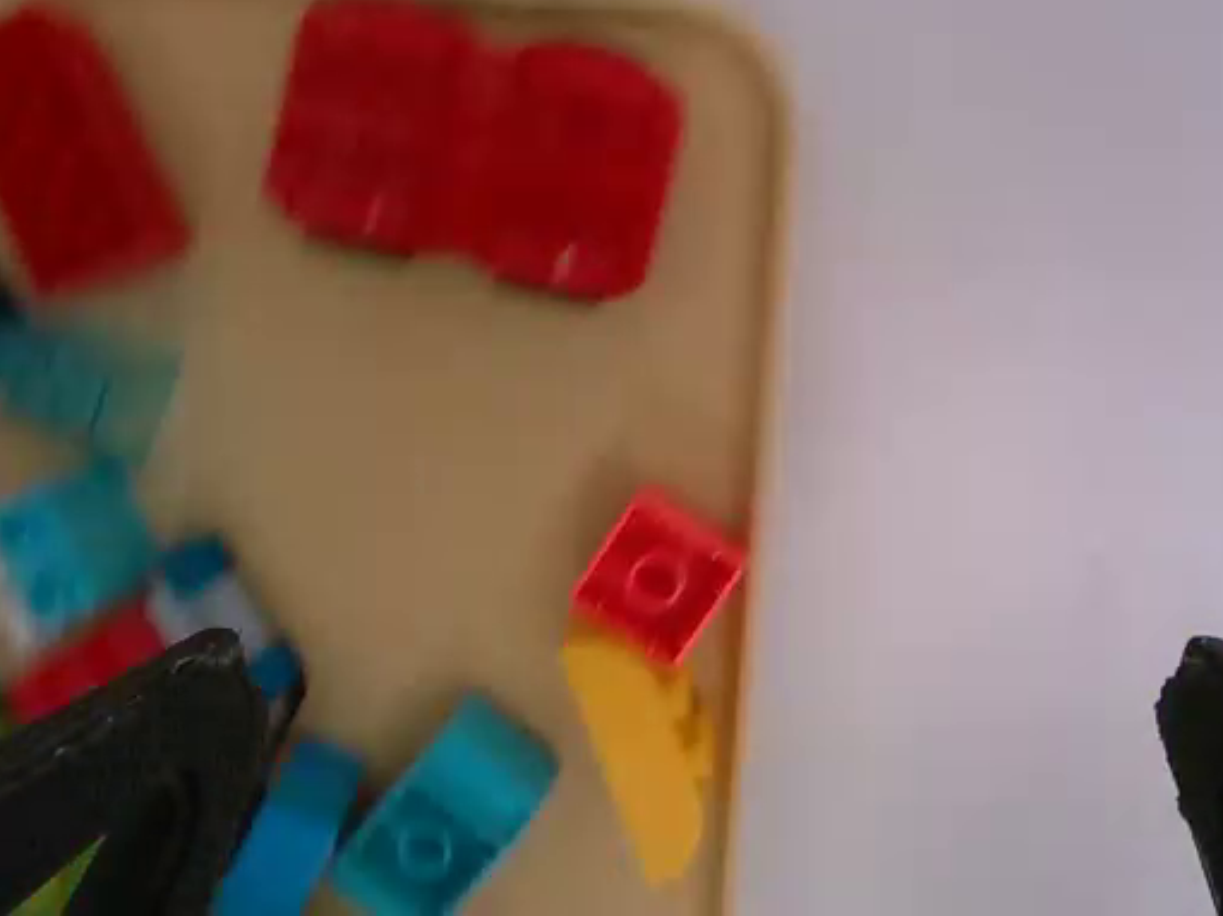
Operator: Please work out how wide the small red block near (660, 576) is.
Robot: To fit around the small red block near (660, 576), the fingers should spread 3 cm.
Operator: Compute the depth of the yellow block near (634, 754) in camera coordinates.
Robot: The yellow block near (634, 754) lies at roughly 22 cm from the camera.
